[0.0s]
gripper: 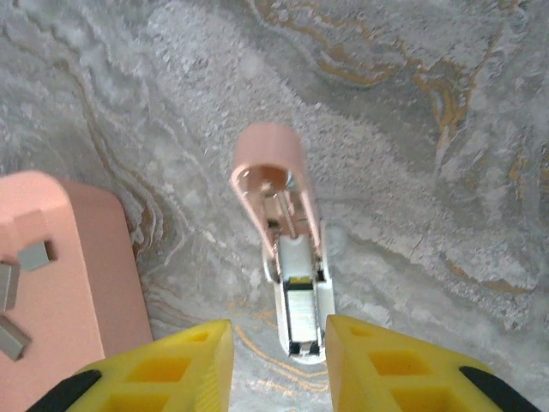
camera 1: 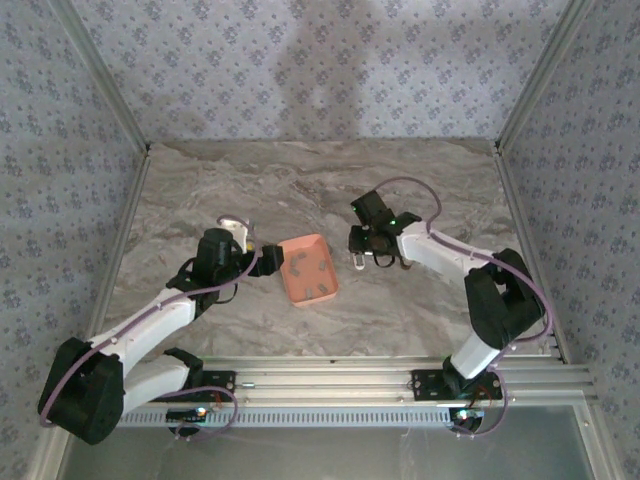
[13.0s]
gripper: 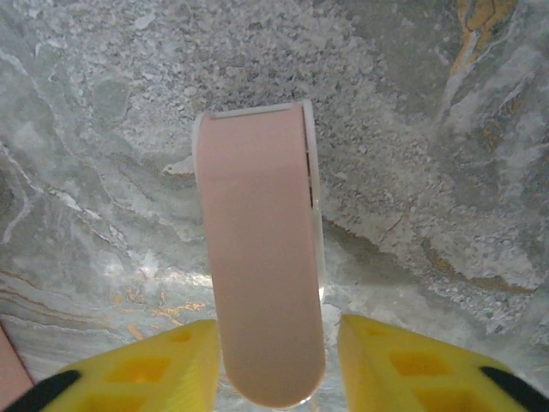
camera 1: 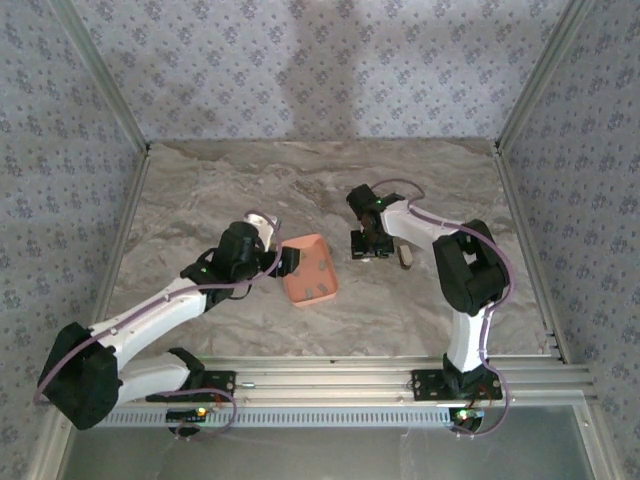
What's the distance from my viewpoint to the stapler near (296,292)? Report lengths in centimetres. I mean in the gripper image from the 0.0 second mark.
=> approximately 14.6 centimetres
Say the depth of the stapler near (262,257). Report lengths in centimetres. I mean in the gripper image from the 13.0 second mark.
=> approximately 6.6 centimetres
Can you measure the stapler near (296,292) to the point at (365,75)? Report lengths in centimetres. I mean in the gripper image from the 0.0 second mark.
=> approximately 10.4 centimetres
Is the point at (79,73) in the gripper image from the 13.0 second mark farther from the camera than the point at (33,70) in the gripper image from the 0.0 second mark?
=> no
